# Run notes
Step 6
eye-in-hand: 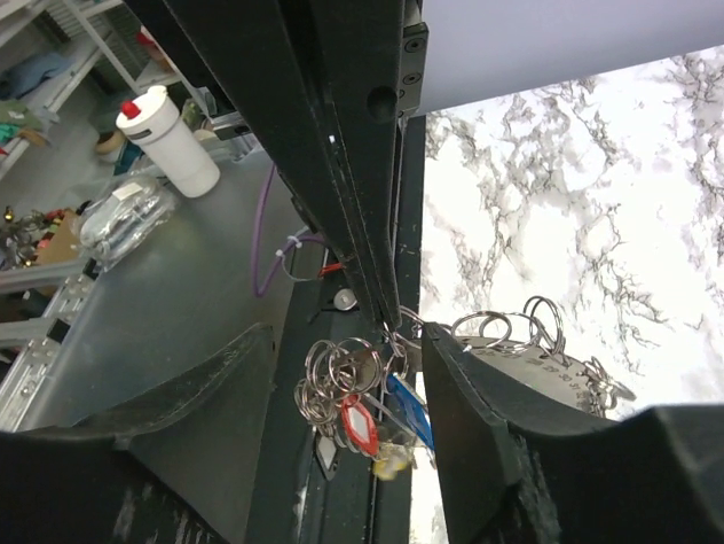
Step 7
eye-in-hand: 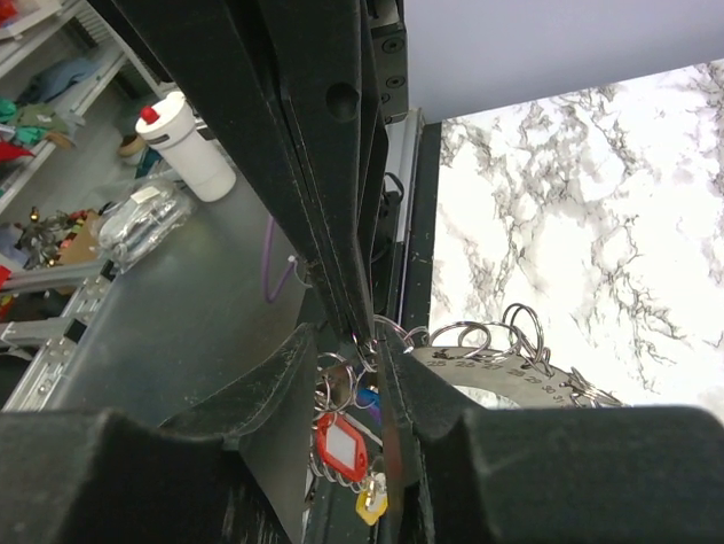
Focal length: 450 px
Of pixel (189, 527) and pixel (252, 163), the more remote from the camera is pixel (252, 163).
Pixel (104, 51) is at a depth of 96.3 inches.
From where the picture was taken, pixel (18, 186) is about 68.4 inches away.
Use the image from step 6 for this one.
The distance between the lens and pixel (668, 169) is 19.3 inches.
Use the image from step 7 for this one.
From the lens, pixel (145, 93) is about 109.5 inches away.
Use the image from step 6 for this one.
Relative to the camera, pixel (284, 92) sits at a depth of 4.2 inches.
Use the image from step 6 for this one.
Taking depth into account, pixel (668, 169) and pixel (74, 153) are 108.9 inches apart.
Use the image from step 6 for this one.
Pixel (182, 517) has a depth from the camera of 2.9 inches.
